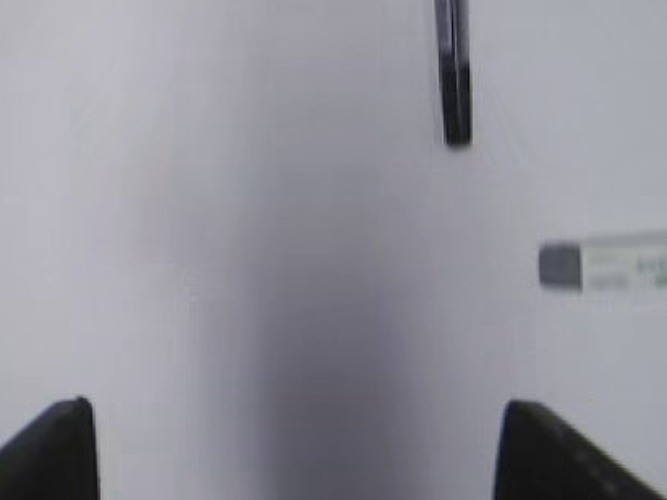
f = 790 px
1. Depth to the pen at column 457, row 15, please.
About 247 mm
